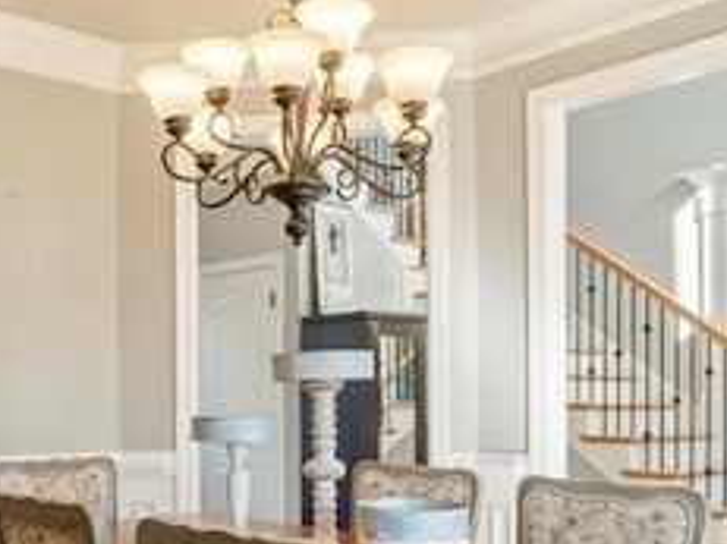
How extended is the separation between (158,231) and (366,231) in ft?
6.05

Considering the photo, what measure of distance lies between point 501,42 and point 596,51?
42 centimetres

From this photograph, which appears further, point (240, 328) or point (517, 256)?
point (240, 328)

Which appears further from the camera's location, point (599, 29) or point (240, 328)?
point (240, 328)

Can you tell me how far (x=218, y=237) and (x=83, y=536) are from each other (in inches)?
173

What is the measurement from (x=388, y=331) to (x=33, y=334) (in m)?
1.87

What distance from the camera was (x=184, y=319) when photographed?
14.1 feet

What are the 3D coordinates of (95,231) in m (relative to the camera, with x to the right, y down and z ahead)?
(-1.17, -0.17, 4.32)

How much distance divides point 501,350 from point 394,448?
1.34 metres

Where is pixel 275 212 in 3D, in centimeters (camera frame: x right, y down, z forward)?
(-53, -33, 596)

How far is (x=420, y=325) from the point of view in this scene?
17.4 ft

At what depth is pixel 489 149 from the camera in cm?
441

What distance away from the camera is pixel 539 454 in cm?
413

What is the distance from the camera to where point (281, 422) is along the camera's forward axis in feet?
18.5

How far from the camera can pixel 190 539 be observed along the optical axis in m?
1.59

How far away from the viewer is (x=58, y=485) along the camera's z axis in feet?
10.1

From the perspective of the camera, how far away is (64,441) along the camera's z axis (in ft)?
13.4

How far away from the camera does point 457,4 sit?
418 cm

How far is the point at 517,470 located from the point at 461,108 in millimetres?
1529

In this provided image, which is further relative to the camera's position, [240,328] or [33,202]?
[240,328]

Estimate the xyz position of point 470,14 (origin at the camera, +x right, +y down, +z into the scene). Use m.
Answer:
(0.40, -1.00, 4.29)
